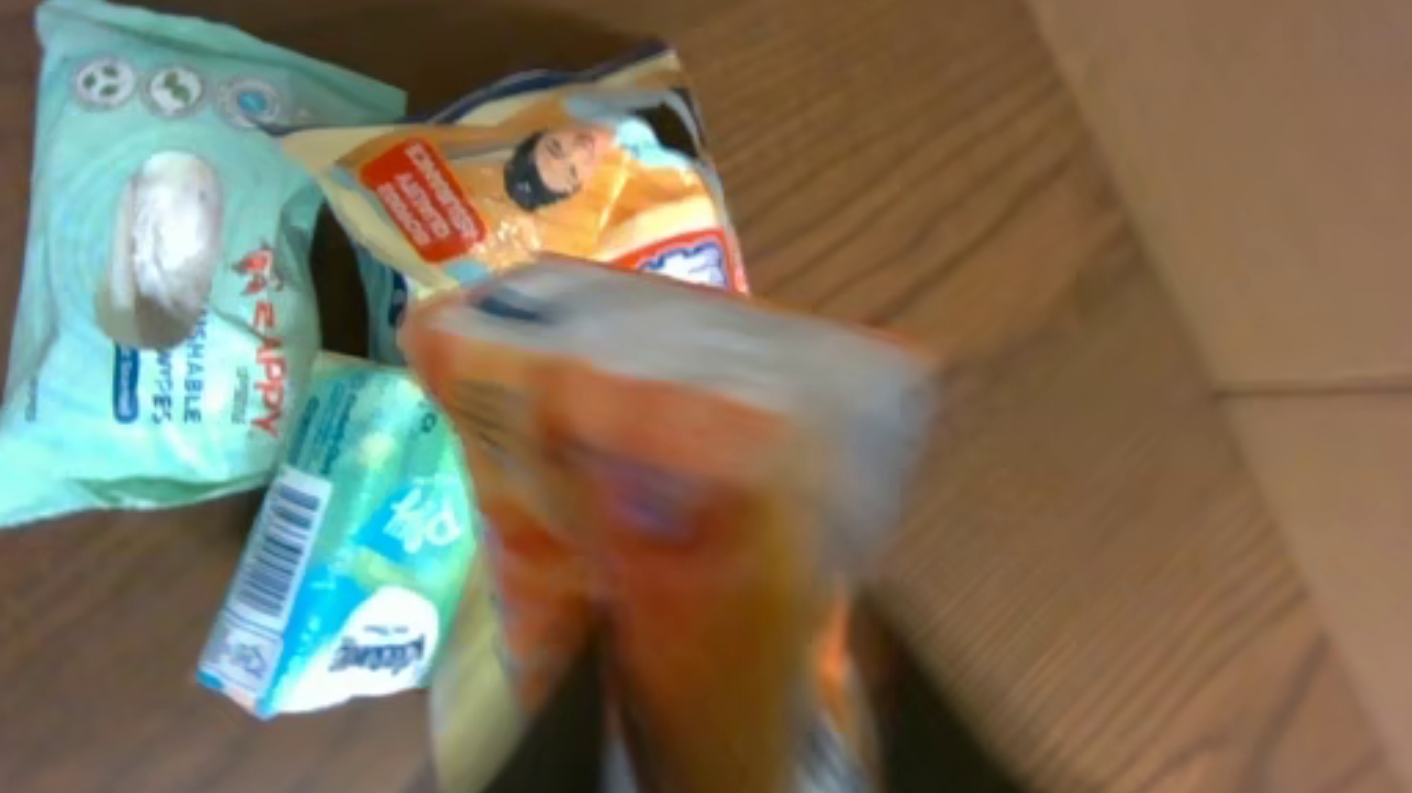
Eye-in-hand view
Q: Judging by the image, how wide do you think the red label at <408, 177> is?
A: 1.6 cm
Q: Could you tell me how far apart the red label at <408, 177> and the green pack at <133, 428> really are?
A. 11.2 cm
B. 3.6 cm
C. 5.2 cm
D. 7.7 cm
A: D
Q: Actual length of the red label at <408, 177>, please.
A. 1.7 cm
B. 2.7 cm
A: B
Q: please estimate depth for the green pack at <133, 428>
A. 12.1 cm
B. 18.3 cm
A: B
